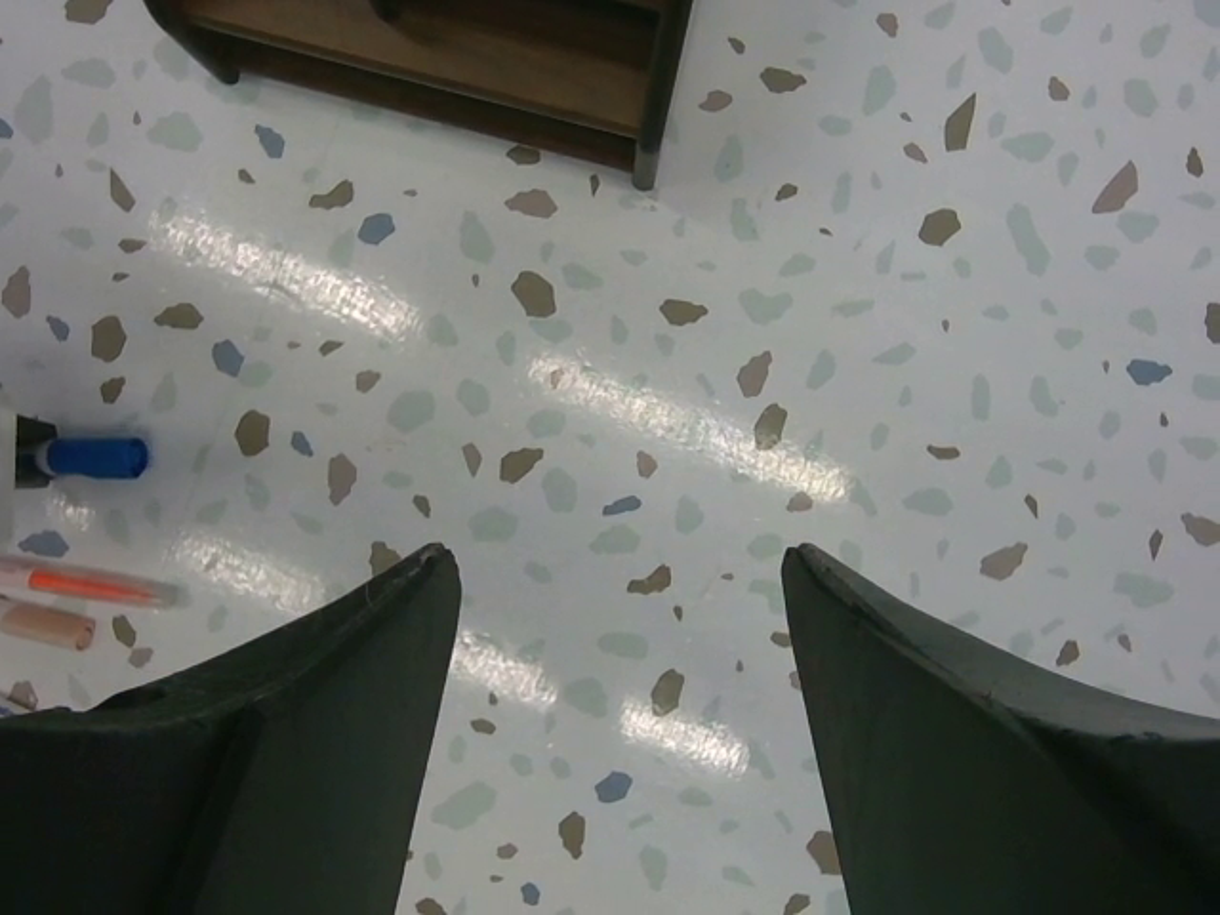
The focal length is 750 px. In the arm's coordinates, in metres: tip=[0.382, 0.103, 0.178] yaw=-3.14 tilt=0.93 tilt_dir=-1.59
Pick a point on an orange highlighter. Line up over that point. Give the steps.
Orange highlighter: pixel (20, 572)
Spot straight below the gripper: (609, 532)
Gap right in the picture ≈ -0.237 m
Gap up in the picture ≈ -0.017 m
Picture right, in the arm's axes = (cos(yaw), sin(yaw)) = (cos(-3.14), sin(-3.14)) = (-1.000, -0.002)
Picture up, in the arm's axes = (-sin(yaw), cos(yaw)) = (0.002, -1.000)
Move = gap right × picture right + gap up × picture up = -0.237 × (-1.000, -0.002) + (-0.017) × (0.002, -1.000) = (0.237, 0.017) m
Goal = tip + move = (0.382, 0.103) + (0.237, 0.017) = (0.619, 0.120) m
Length of the move = √(0.237² + 0.017²) = 0.238 m
Lined up before moving (within 0.02 m)? 0.238 ≥ 0.02, so no
